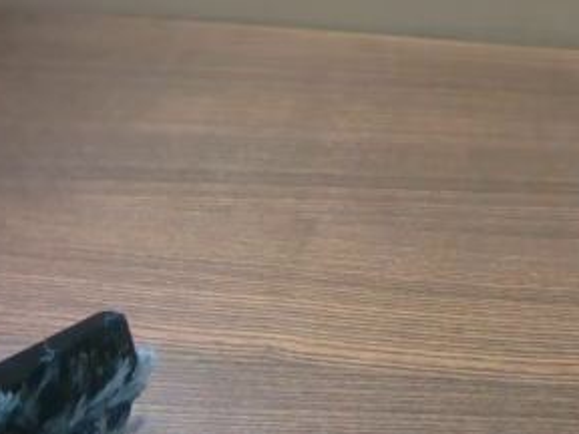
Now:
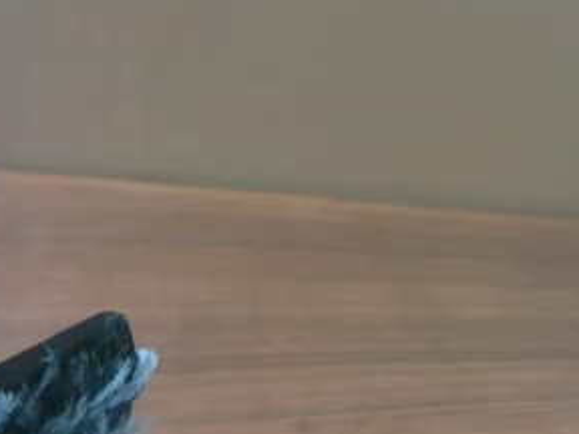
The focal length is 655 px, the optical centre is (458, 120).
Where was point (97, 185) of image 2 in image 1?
[384, 39]
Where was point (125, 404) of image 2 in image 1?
on the gripper
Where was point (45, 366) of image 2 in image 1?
on the gripper
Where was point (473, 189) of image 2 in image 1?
out of view
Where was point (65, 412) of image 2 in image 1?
on the gripper
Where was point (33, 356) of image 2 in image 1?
on the gripper
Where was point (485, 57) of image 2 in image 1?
out of view
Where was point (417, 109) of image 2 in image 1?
out of view
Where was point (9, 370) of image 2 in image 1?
on the gripper
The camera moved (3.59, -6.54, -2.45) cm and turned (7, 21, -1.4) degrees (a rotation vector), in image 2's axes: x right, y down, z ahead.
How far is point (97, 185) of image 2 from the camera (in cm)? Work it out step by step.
Same point in image 1: (384, 39)
Lens distortion: small
Corrected for the turn = (384, 39) rotated by (-7, -21, 1.4) degrees = (121, 110)
Disparity in y = 110 − 185 = -75 px
Pixels from centre = 110 − 120 = -10 px
Depth = (focal length × move down − pixels from centre × move ahead) / disparity = (655 × (-6.54) − (-10) × (-2.45)) / (-75) = (-4283.7 − 24.5) / (-75) = -4308.2 / (-75) = 57.4 cm
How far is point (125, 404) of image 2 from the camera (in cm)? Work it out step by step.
Same point in image 1: it moves with the camera, so can't triangulate
Depth by eye ≈ 9.3 cm
